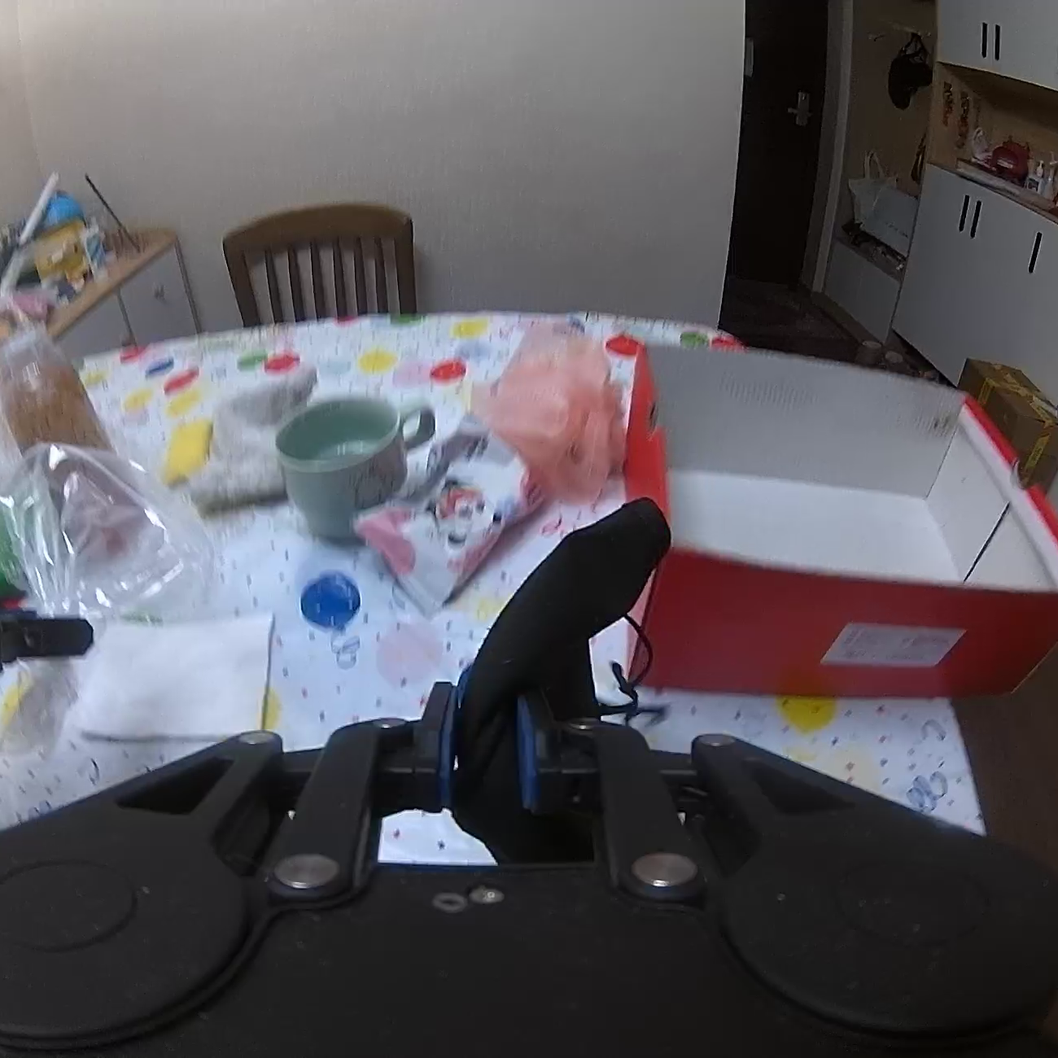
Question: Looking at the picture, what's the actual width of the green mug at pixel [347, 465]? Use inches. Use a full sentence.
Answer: The real-world width of the green mug at pixel [347, 465] is close to 3.6 in.

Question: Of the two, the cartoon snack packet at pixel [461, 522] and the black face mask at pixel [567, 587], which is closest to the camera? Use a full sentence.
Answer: Comparing how far the cartoon snack packet at pixel [461, 522] and the black face mask at pixel [567, 587] are from the camera, the nearer is the black face mask.

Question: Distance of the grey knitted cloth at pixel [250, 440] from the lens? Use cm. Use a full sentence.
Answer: The camera sees the grey knitted cloth at pixel [250, 440] at a depth of 43.6 cm.

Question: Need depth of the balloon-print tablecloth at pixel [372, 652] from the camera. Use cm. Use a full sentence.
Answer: The balloon-print tablecloth at pixel [372, 652] is at a depth of 33.6 cm.

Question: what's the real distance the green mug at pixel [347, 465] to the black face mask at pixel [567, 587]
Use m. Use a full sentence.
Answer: The segment joining the green mug at pixel [347, 465] and the black face mask at pixel [567, 587] has a length of 0.245 m.

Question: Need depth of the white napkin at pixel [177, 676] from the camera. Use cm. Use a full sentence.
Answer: The z-distance from the camera to the white napkin at pixel [177, 676] is 32.0 cm.

